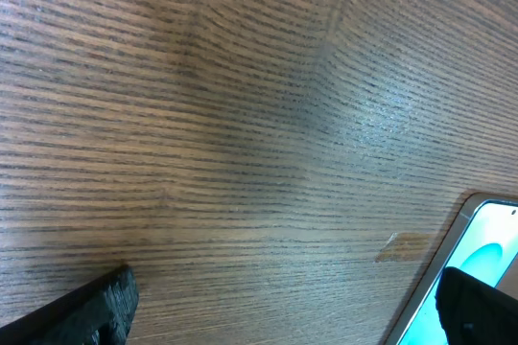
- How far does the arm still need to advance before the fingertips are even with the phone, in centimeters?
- 6.7 centimeters
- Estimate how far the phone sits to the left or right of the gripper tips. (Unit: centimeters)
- Right by 11.2 centimeters
